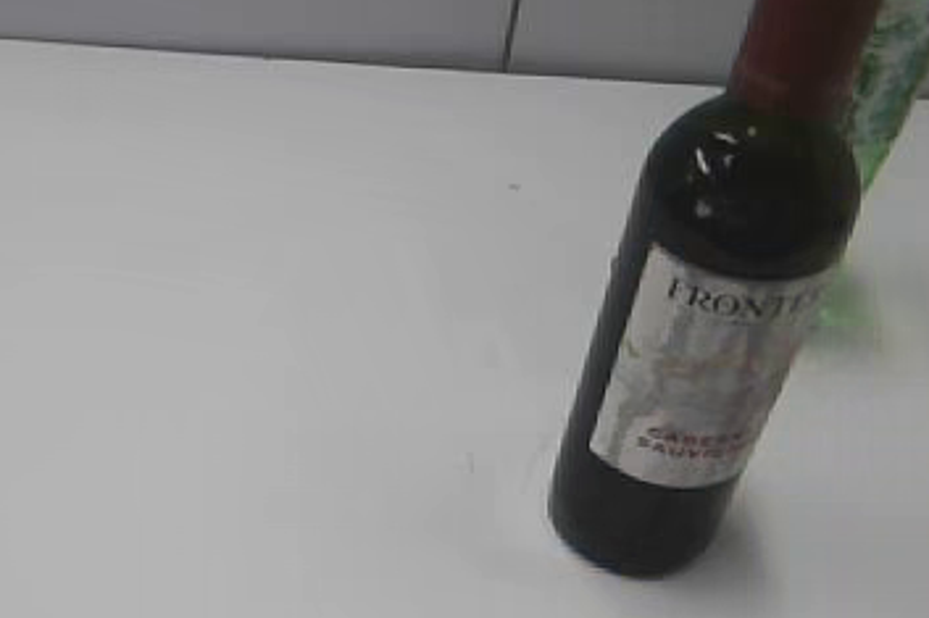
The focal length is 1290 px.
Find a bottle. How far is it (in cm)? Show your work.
Position in the image: (743, 214)
Edges: (638, 189), (833, 267)
Size in pixels = sqrt((833 - 638)^2 + (267 - 189)^2) = 210 px
Physical size ≈ 5.7 cm
Distance from the camera = focal length * physical size / size in pixels = 1290 * 5.7 / 210 = 35.0 cm
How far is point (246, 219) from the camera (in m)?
0.610
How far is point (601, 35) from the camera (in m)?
0.710
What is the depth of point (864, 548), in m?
0.480
